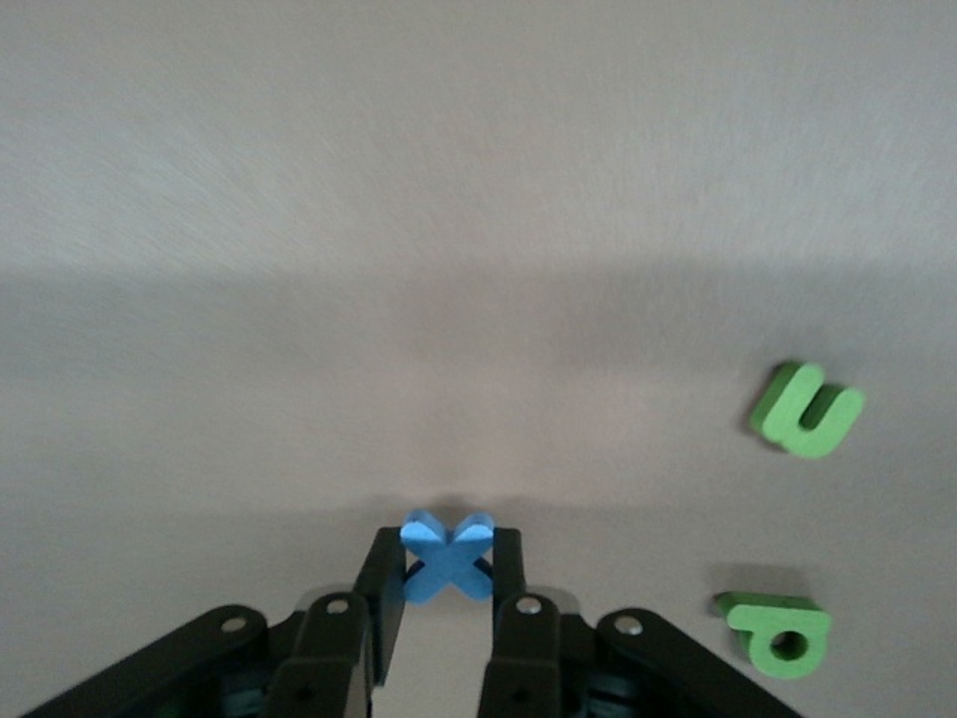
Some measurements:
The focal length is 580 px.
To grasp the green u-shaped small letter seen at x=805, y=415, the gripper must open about 2.6 centimeters.
